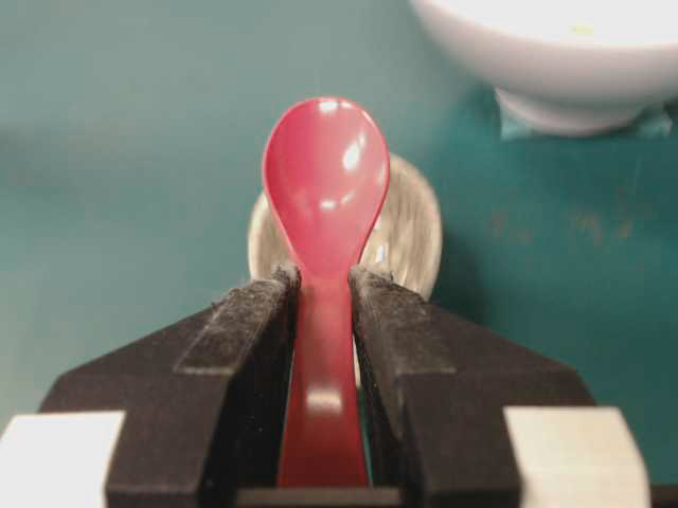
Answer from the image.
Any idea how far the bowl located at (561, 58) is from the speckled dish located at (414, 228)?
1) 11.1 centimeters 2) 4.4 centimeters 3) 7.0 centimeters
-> 3) 7.0 centimeters
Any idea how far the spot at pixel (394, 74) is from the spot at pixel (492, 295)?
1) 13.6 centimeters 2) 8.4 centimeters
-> 1) 13.6 centimeters
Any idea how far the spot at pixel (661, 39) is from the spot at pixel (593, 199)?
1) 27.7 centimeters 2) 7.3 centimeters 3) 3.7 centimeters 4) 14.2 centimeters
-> 2) 7.3 centimeters
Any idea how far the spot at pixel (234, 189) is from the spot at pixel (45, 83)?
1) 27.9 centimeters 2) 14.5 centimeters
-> 2) 14.5 centimeters
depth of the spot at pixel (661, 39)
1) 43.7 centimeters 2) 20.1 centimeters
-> 2) 20.1 centimeters
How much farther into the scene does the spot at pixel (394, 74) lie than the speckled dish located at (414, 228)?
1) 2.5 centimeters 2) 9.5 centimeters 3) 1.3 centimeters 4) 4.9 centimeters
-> 2) 9.5 centimeters
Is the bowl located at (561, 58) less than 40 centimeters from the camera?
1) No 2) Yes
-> 2) Yes
